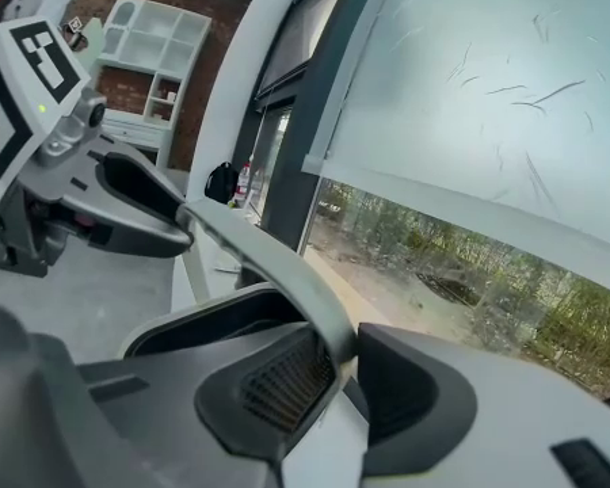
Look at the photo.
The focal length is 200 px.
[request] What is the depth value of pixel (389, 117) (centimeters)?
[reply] Approximately 36cm.
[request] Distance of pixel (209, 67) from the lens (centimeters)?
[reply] Pixel (209, 67) sits about 165cm away.
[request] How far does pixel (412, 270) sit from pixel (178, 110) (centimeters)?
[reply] It comes to 239cm.
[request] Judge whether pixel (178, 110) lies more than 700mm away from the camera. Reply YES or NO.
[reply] YES
